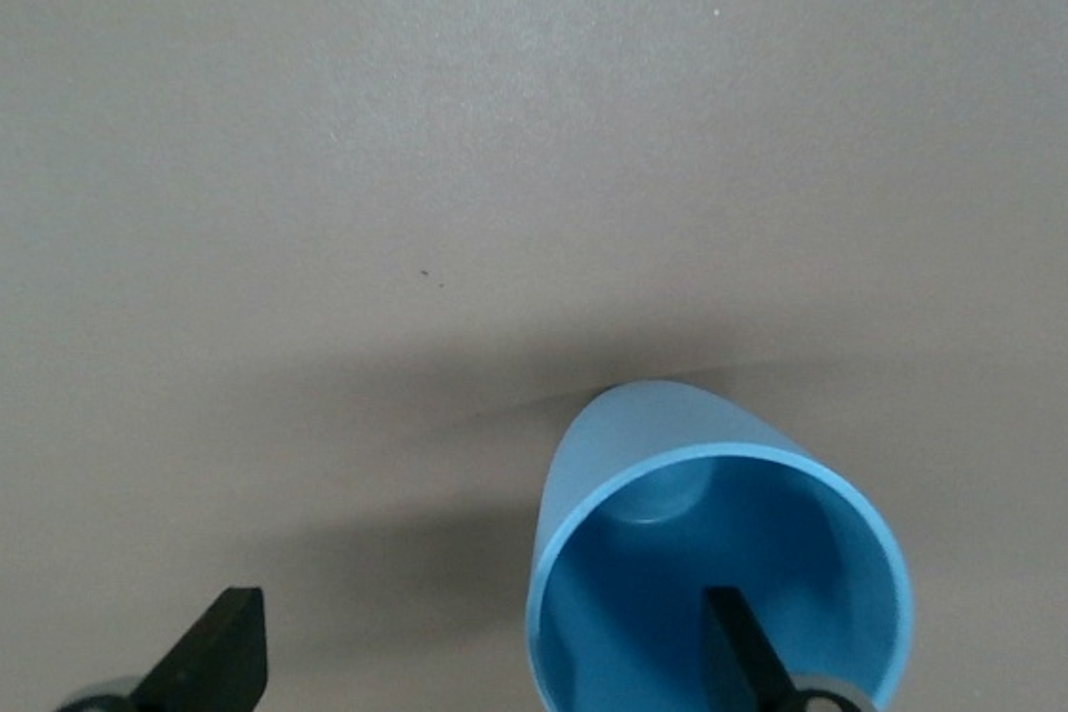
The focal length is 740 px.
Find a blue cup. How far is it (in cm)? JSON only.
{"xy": [674, 495], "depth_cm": 23.7}
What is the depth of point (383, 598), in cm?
25.5
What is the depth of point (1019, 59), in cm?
22.1
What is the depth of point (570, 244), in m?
0.232
